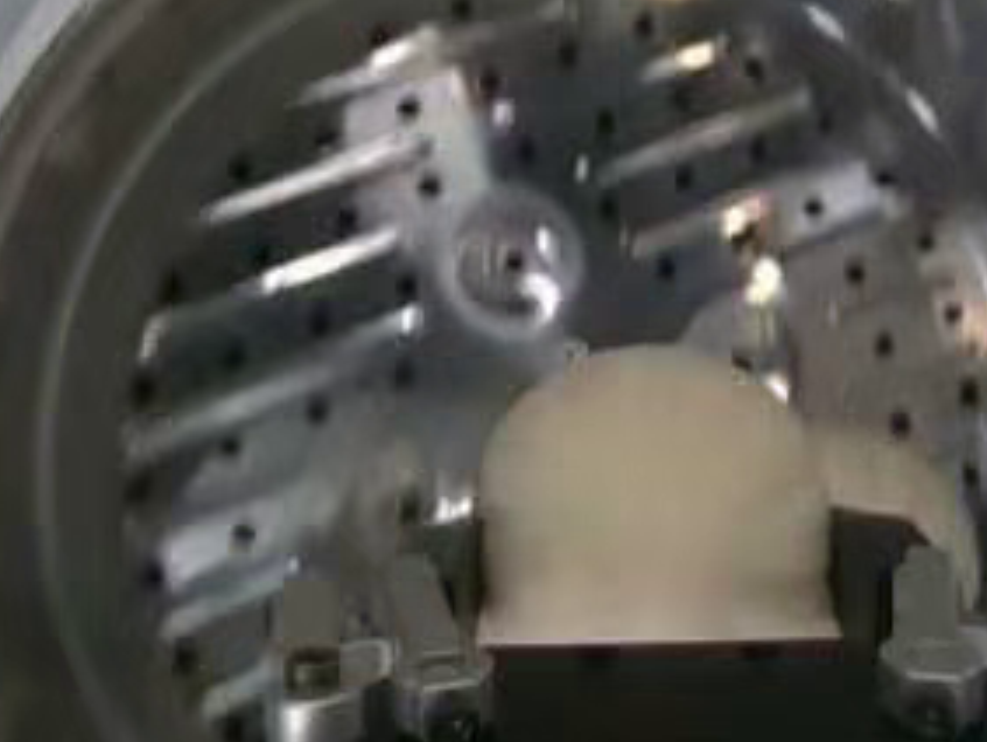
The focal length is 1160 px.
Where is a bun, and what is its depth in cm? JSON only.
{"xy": [652, 491], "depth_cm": 22.0}
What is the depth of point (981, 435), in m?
0.343
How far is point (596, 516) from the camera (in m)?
0.220
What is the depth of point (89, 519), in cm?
29.8
